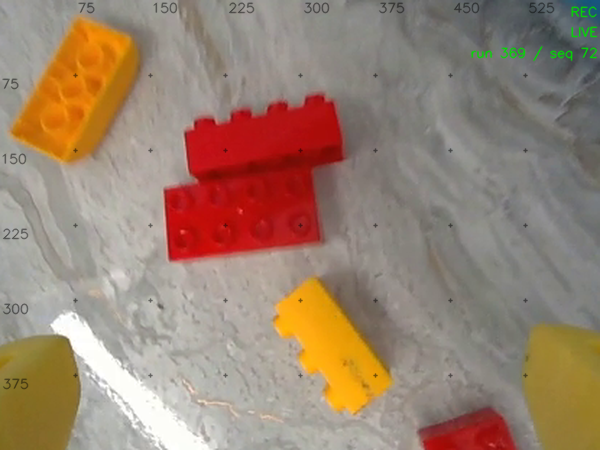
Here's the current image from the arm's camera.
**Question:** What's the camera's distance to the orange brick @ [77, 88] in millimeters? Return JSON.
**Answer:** {"result_mm": 259}

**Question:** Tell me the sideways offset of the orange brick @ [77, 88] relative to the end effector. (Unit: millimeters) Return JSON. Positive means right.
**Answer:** {"right_mm": -99}

